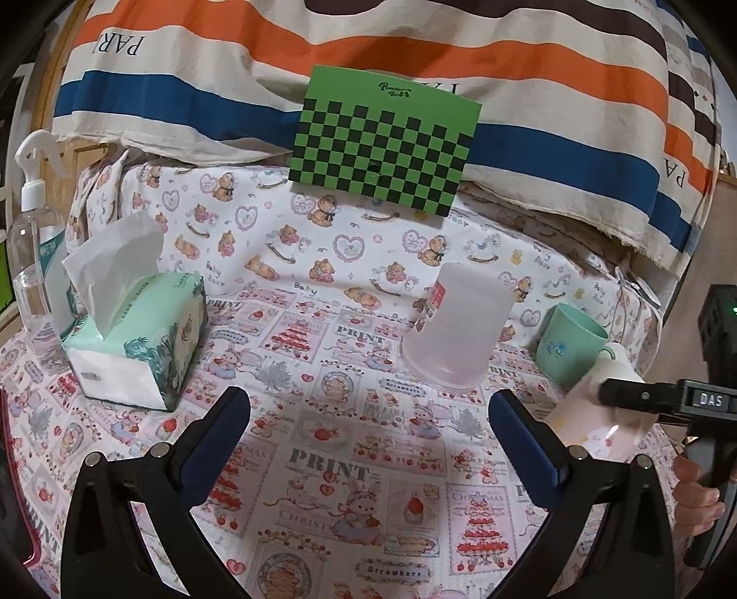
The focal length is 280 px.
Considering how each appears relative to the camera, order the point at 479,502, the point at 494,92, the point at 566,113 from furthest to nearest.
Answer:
the point at 494,92, the point at 566,113, the point at 479,502

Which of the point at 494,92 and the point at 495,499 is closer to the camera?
the point at 495,499

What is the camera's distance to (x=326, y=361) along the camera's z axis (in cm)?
25.8

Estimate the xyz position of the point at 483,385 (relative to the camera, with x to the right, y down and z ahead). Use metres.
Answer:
(0.127, 0.084, 0.281)

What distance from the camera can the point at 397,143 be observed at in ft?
0.789

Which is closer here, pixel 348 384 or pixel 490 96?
pixel 348 384

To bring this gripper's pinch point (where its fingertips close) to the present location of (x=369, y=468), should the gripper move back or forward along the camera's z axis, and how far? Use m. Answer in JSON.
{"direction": "forward", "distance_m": 0.040}

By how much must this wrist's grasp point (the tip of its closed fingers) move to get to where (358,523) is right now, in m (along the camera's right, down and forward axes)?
(-0.005, 0.093, 0.002)

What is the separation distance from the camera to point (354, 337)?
1.001ft

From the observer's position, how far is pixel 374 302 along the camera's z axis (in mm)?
356

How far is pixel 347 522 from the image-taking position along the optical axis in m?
0.132

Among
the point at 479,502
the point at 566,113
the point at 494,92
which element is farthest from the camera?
the point at 494,92

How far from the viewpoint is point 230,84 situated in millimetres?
233

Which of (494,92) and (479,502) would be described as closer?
(479,502)

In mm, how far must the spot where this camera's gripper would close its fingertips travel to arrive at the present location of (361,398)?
106

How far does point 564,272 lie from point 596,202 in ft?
0.354

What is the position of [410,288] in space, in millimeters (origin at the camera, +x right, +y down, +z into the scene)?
(51, -23, 328)

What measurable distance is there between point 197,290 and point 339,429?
17.5 cm

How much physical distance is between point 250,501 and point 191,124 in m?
0.390

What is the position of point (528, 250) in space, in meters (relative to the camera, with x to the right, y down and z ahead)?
(0.199, -0.071, 0.305)

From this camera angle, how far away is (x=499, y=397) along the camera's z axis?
9.9cm

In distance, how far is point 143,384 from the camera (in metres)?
0.142

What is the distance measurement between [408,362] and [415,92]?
0.876ft

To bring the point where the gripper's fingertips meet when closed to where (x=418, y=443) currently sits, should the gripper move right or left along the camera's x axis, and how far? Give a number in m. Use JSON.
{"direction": "right", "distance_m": 0.040}

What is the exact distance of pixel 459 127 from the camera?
0.739 ft

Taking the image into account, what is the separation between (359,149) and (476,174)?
0.178m

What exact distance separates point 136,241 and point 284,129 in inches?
9.13
